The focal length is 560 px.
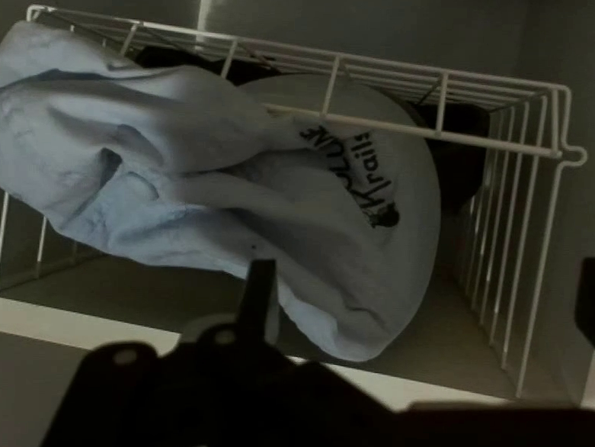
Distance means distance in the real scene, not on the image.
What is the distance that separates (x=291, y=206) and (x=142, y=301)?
0.136 meters

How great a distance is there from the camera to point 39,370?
0.372 meters

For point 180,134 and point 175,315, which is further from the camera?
point 175,315

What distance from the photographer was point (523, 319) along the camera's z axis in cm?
30.7

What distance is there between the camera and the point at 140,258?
0.261 m

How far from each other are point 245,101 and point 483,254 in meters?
0.248

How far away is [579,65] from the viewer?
357 millimetres

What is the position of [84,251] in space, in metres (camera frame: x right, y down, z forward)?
(-0.145, 0.019, 0.389)

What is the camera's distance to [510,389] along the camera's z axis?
0.285 meters

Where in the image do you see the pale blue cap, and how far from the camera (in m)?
(190, 139), 0.223 m

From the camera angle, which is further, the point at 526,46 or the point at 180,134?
the point at 526,46

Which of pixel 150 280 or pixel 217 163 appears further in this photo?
pixel 150 280

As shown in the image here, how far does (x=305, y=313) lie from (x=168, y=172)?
0.084 meters

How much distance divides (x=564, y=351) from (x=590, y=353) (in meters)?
0.024

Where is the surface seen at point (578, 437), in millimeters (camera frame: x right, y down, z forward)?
(45, 34, 88)

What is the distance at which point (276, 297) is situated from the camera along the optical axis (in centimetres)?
15.3

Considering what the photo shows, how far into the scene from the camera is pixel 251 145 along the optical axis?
0.758 feet

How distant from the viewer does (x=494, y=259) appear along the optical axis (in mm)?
372
